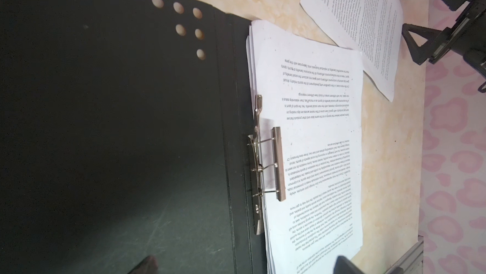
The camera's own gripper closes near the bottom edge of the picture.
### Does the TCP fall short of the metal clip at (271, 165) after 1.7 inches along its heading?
yes

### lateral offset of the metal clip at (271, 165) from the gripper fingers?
2.8 centimeters right

